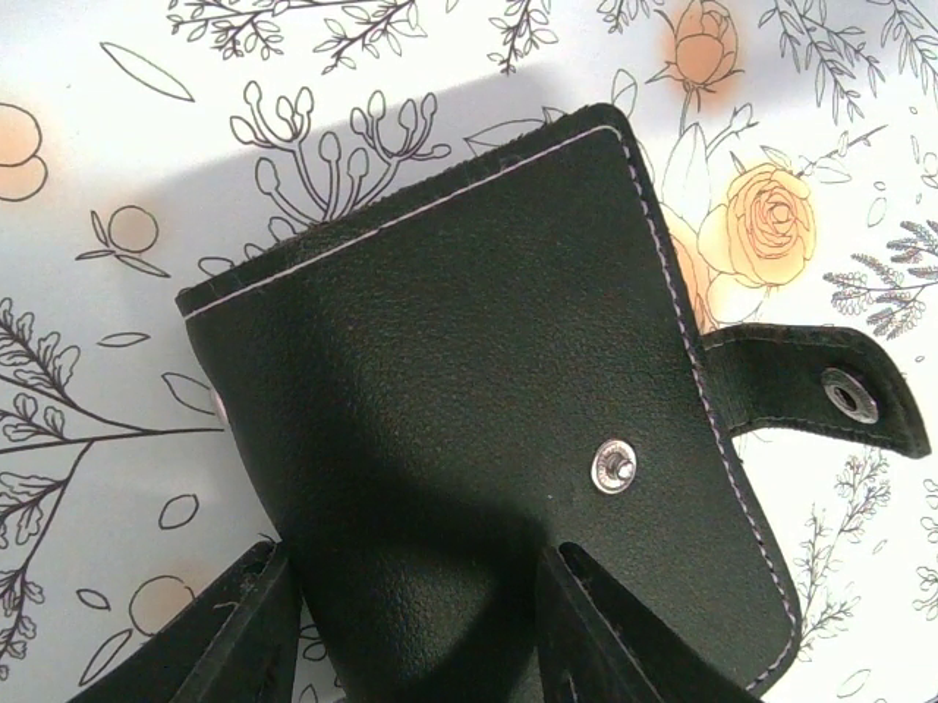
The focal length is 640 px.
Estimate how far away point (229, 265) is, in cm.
9.6
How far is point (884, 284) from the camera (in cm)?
14.8
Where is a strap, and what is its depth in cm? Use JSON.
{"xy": [790, 374], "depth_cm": 10.1}
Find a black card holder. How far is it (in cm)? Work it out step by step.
Location: (453, 340)
Edges: (292, 569), (836, 328)
Size in pixels = sqrt((836 - 292)^2 + (569 - 328)^2) = 595 px
Actual size: about 8.6 cm
Depth = focal length * actual size / size in pixels = 640 * 8.6 / 595 = 9.3 cm
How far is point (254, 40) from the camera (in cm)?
9.7
